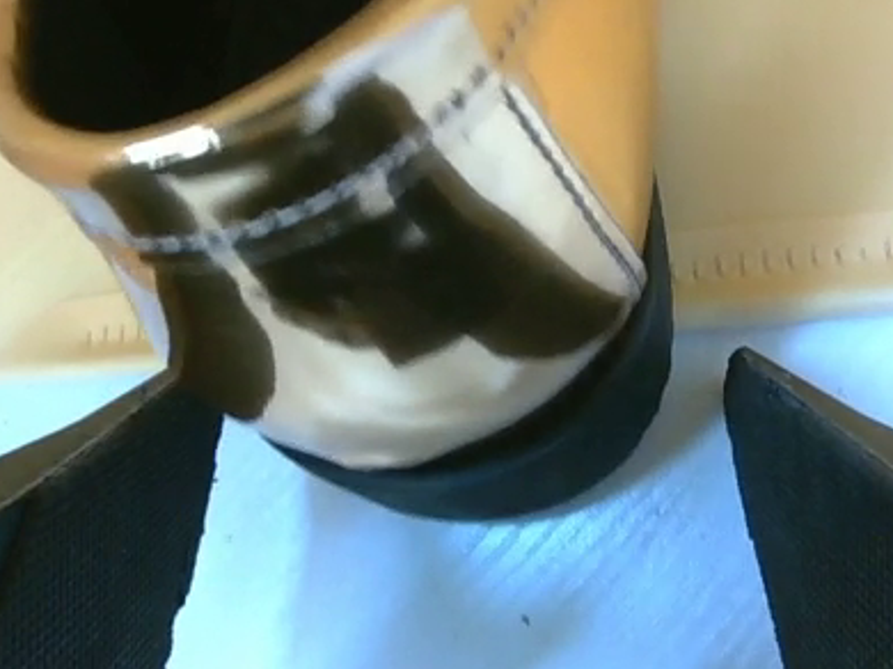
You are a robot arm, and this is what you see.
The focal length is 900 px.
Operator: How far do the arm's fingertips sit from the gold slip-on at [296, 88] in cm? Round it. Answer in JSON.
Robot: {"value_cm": 9}
